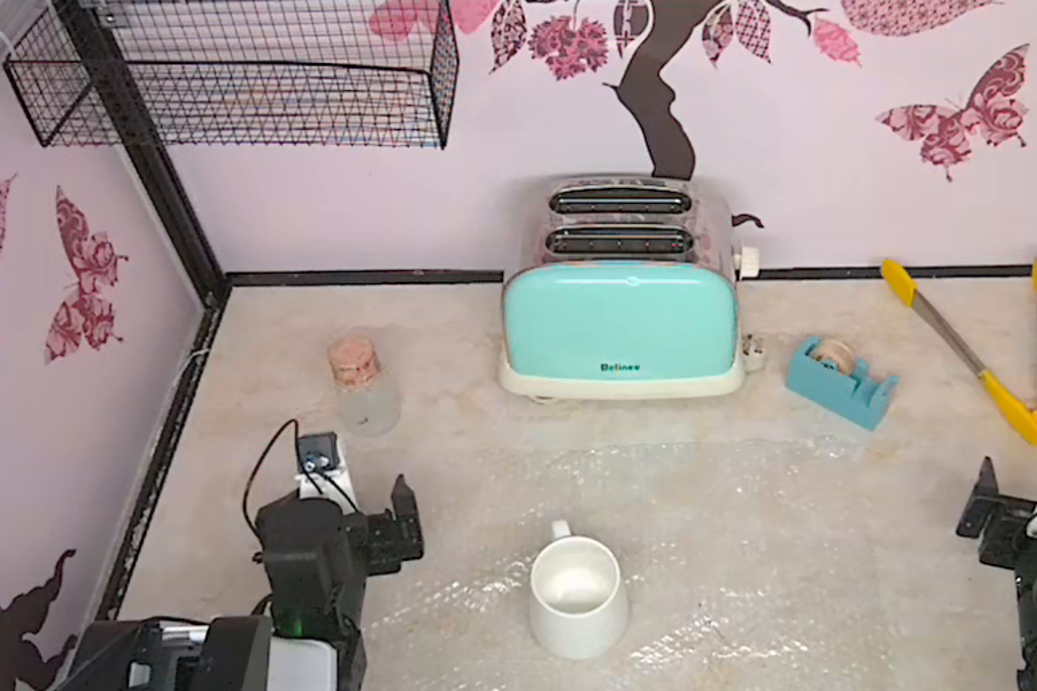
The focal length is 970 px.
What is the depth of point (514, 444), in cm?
107.2
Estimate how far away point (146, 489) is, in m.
1.096
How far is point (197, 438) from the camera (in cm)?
107.6
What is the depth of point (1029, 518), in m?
0.828
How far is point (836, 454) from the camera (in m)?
1.053
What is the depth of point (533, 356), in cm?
107.5
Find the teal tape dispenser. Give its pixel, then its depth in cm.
(828, 375), 107.2 cm
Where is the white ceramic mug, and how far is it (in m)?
(577, 608), 0.857 m
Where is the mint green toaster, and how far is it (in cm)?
(627, 285), 98.3 cm
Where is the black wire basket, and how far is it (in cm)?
(209, 24), 93.8 cm
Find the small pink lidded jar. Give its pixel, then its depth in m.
(369, 409), 1.077 m
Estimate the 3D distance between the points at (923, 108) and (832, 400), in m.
0.361
